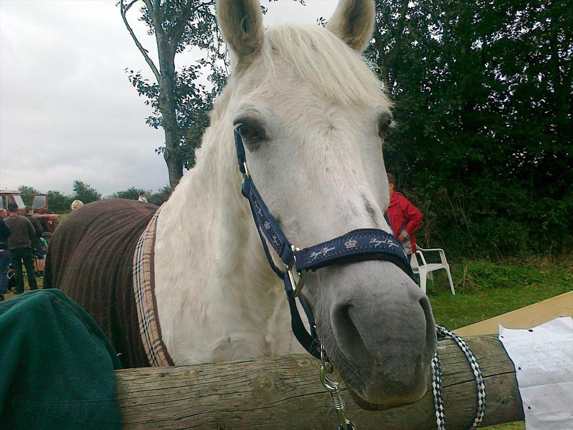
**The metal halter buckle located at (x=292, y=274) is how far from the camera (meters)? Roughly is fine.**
0.74

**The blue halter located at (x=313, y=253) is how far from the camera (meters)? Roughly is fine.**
0.67

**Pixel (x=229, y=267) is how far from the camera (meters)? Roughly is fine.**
0.90

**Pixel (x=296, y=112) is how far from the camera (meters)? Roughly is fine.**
0.76

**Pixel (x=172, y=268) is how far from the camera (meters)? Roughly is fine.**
1.00

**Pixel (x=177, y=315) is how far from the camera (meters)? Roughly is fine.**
0.95

